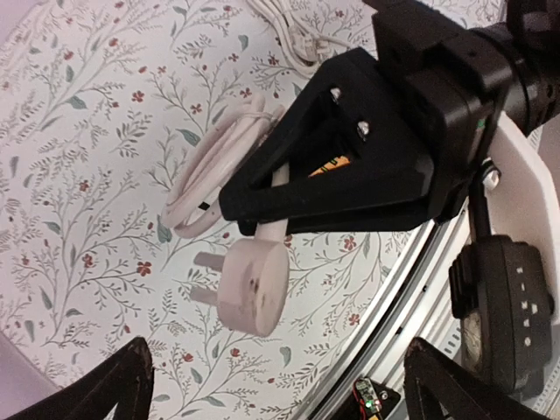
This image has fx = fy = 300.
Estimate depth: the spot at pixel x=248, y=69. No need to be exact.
Approximately 0.34 m.

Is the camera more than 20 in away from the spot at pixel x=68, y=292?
no

